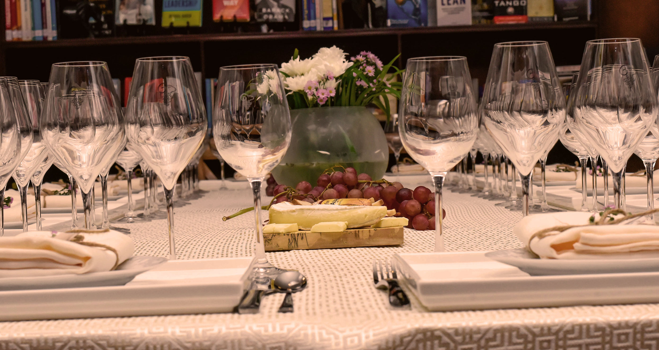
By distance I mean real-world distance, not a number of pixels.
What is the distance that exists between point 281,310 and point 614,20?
3443 mm

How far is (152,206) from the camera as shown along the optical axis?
1.32 metres

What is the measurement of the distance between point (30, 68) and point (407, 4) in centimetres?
207

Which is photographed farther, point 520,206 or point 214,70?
point 214,70

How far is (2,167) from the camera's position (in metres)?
0.65

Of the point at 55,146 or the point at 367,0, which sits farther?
the point at 367,0

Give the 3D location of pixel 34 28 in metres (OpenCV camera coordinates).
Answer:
(-1.49, -0.74, 3.11)

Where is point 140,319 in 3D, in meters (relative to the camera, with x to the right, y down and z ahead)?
(-0.15, 0.12, 0.50)

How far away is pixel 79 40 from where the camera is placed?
10.1ft

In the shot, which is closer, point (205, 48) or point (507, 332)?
point (507, 332)

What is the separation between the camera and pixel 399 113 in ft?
2.30

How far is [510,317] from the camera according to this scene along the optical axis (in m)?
0.47

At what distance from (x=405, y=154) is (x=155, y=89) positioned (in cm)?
265

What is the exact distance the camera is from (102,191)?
1.07 metres

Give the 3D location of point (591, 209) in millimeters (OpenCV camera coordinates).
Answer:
(434, 57, 1021)

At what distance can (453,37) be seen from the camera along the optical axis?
348cm

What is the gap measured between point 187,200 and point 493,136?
36.3 inches

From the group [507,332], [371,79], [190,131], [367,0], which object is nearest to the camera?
[507,332]

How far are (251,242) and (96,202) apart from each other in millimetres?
598

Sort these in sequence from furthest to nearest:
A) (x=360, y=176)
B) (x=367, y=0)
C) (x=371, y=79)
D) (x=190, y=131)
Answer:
(x=367, y=0), (x=371, y=79), (x=360, y=176), (x=190, y=131)

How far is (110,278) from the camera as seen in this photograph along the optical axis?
0.53 m

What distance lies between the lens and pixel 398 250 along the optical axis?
2.57 ft

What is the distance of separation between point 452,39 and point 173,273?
3152 mm
